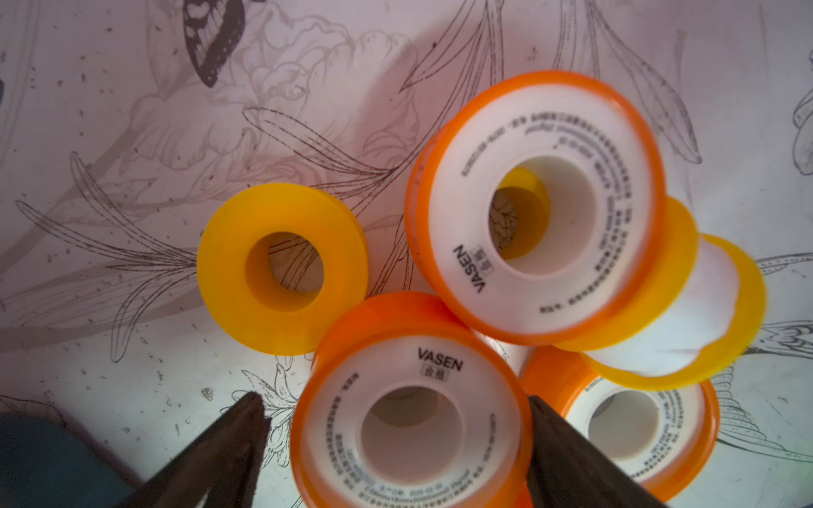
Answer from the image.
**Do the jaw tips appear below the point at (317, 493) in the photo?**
no

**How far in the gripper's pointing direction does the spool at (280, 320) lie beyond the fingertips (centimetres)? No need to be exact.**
2

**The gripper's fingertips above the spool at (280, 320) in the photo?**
no

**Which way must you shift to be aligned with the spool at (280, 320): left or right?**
left

